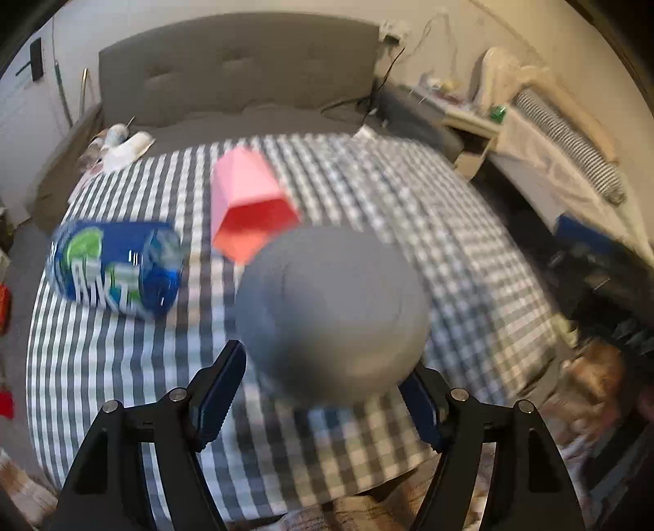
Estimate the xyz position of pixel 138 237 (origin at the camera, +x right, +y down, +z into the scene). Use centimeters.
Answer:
(-10.7, -2.5, 12.2)

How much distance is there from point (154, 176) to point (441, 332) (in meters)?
0.35

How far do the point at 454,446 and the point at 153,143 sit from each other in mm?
990

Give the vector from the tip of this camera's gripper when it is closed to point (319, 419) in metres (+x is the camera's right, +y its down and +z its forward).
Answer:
(0.002, 0.053, 0.012)

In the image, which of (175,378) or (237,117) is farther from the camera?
(237,117)

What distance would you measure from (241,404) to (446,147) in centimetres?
83.6

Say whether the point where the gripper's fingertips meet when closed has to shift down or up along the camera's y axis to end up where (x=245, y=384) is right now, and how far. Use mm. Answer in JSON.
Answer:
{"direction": "down", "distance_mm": 33}

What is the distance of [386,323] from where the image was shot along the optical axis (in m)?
0.08

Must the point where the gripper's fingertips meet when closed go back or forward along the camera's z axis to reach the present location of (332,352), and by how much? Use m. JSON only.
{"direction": "back", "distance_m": 0.058}

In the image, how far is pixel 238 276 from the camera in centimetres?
19.1

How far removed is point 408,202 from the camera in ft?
0.86

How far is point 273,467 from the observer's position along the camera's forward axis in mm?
121

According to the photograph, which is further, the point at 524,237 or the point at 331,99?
the point at 331,99

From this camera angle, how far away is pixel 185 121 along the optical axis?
73.5 centimetres

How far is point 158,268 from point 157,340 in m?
0.05

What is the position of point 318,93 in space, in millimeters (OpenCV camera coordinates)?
(3, -766, 827)

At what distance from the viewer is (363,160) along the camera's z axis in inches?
11.67

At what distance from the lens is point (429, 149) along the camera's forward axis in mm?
370

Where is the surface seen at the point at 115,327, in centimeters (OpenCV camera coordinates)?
(-15.9, 3.8, 14.9)

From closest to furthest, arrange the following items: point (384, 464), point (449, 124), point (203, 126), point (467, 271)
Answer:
1. point (384, 464)
2. point (467, 271)
3. point (203, 126)
4. point (449, 124)

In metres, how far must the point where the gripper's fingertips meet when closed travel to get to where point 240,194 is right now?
0.11

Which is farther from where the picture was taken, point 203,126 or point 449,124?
point 449,124

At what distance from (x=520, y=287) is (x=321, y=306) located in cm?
28.9

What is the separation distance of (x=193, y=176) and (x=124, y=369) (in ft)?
0.72

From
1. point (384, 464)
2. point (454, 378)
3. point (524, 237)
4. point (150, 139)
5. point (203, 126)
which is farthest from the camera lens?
point (203, 126)

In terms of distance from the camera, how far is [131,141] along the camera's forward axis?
56.6 cm

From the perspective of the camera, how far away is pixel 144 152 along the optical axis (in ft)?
2.00
